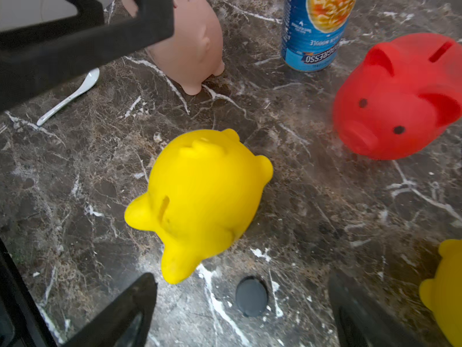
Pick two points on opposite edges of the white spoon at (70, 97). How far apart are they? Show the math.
Physical size ≈ 12.5 cm
Edges: (41, 126), (99, 71)
Size in pixels = √((99 − 41)² + (126 − 71)²) = 80 px
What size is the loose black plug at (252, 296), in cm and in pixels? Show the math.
Physical size ≈ 3.6 cm
Edges: (235, 294), (269, 298)
Size in pixels = √((269 − 235)² + (298 − 294)²) = 34 px
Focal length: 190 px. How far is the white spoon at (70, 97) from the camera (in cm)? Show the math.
Distance from the camera = focal length × physical size / size in pixels = 190 × 12.5 / 80 = 29.7 cm
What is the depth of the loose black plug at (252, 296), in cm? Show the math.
Distance from the camera = focal length × physical size / size in pixels = 190 × 3.6 / 34 = 20.1 cm
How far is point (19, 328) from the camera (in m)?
0.223
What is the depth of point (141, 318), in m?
0.083
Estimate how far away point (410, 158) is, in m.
0.237
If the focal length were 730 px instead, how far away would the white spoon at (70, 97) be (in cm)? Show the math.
Distance from the camera = focal length × physical size / size in pixels = 730 × 12.5 / 80 = 114.1 cm
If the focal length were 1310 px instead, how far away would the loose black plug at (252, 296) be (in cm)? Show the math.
Distance from the camera = focal length × physical size / size in pixels = 1310 × 3.6 / 34 = 138.7 cm
